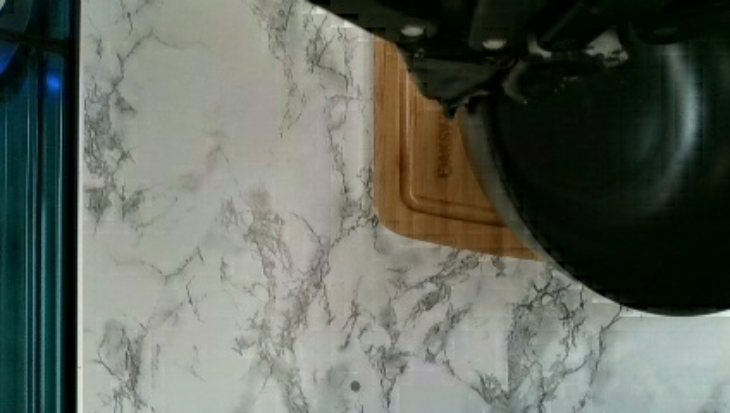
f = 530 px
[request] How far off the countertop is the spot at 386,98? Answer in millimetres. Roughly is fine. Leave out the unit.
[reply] 19
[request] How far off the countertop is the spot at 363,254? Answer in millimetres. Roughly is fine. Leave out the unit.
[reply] 0
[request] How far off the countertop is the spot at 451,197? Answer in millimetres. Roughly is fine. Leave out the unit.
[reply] 19
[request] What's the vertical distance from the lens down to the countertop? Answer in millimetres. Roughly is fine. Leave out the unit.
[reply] 308
